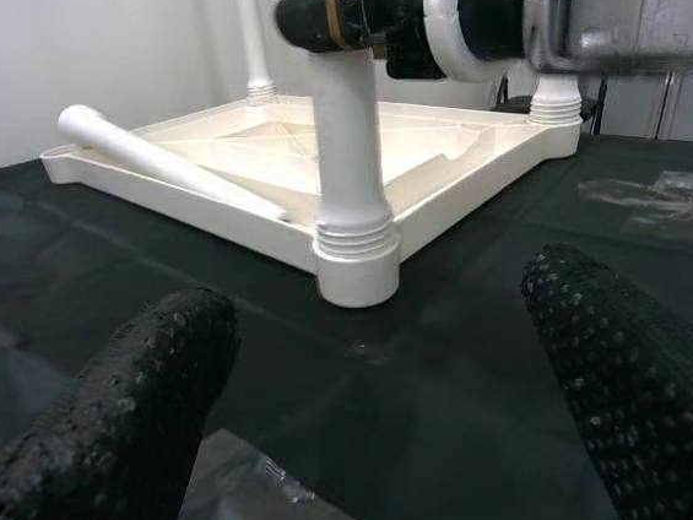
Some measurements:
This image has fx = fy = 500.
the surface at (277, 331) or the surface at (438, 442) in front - The surface at (438, 442).
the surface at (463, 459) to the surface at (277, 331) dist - 139mm.
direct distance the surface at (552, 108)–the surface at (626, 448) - 542mm.
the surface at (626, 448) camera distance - 67mm.
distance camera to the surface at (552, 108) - 539mm.
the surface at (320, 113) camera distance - 273mm.
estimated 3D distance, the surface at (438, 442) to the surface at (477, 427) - 20mm.
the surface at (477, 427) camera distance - 229mm.
